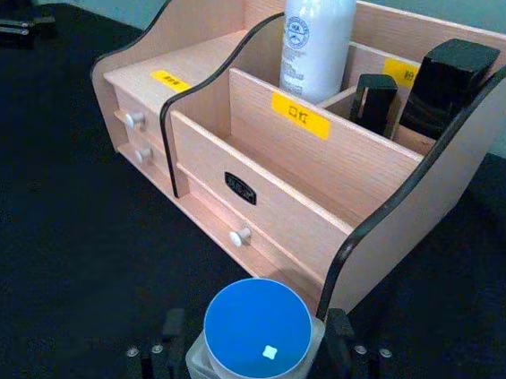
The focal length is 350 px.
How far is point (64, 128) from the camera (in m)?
0.412
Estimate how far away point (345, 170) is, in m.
0.227
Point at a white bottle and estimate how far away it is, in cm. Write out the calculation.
Position in the image: (318, 17)
Opposite edges: (284, 44), (348, 49)
Size in pixels = √((348 - 284)² + (49 - 44)²) = 64 px
Physical size ≈ 4.2 cm
Depth = focal length × physical size / size in pixels = 350 × 4.2 / 64 = 23.0 cm
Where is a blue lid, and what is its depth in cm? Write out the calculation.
Position in the image: (256, 322)
Opposite edges: (204, 328), (311, 328)
Size in pixels = 311 - 204 = 107 px
Physical size ≈ 4.6 cm
Depth = focal length × physical size / size in pixels = 350 × 4.6 / 107 = 15.0 cm
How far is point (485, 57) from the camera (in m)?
0.176
